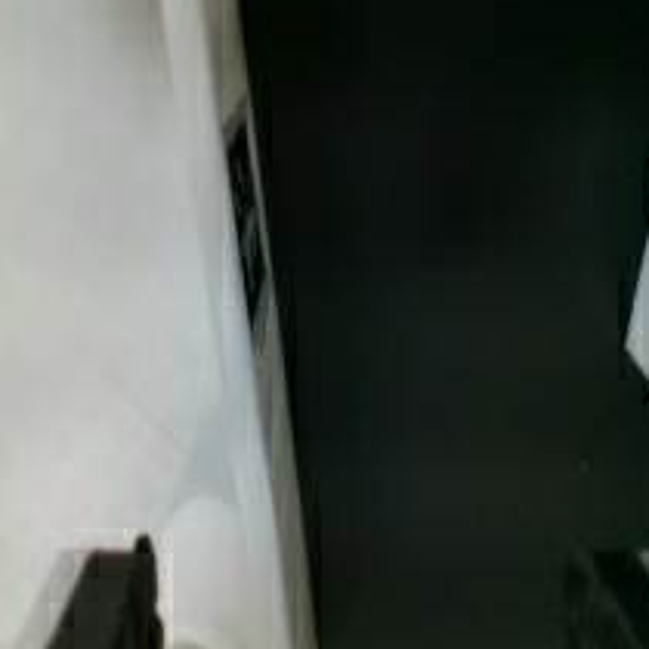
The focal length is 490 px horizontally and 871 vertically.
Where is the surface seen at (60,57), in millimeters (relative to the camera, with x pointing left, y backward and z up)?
(57, -105, 32)

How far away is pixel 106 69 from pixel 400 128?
0.064 meters

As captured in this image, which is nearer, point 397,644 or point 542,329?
point 542,329

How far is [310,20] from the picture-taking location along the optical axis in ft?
0.345

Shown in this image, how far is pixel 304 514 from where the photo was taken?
13.3 centimetres

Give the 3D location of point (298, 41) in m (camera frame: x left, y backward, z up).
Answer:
(0.006, -0.106, 0.035)

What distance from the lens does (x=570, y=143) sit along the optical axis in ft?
0.360

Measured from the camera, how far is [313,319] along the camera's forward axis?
12.1 centimetres

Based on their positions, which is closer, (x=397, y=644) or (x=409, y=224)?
(x=409, y=224)

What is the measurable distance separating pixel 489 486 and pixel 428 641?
33 mm

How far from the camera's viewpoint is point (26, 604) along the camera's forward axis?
0.139m

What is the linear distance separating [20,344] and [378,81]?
0.094 meters

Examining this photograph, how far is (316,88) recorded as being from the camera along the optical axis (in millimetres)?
108

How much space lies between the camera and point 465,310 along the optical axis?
0.119m

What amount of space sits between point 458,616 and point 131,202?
0.107 metres

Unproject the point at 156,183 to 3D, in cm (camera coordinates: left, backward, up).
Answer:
(3.8, -11.1, 1.8)

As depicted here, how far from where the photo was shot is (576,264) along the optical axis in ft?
0.380

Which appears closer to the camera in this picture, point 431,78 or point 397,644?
point 431,78

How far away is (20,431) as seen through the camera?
12.6 cm

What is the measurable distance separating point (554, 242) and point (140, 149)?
96mm

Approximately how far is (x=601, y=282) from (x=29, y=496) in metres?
0.149
